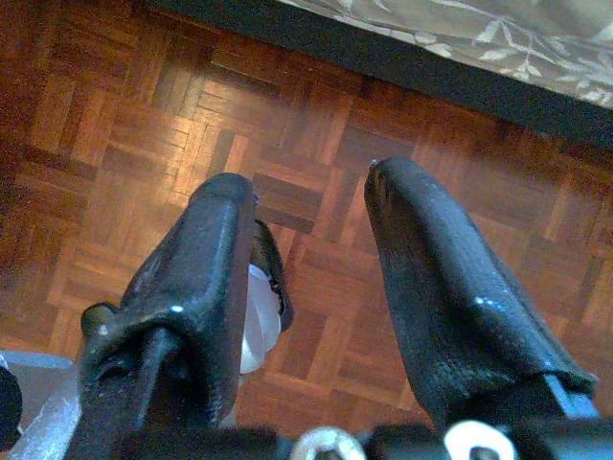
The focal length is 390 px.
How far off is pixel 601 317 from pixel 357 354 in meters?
0.471

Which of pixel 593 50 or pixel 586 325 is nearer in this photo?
pixel 593 50

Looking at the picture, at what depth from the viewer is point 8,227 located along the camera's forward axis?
0.656 meters

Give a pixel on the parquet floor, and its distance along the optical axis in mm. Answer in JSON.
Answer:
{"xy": [144, 144], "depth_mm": 652}

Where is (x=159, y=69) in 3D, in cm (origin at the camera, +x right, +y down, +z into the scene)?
(-24.3, -26.5, 64.3)

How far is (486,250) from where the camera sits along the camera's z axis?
6.3 cm

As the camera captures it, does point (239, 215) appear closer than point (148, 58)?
Yes

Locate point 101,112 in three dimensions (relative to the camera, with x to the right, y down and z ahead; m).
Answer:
(-0.343, -0.193, 0.646)

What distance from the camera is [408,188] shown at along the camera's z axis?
7.5 cm

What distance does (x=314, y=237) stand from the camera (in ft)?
2.235

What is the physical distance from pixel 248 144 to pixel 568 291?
652mm

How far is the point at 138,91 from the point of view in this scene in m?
0.645

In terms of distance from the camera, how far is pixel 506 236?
70.4 cm

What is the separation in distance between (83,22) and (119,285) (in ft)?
1.452

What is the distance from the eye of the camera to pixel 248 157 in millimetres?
663

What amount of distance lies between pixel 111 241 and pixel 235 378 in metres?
0.670

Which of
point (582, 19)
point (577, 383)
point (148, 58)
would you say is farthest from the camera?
point (148, 58)

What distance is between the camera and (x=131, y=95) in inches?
25.42
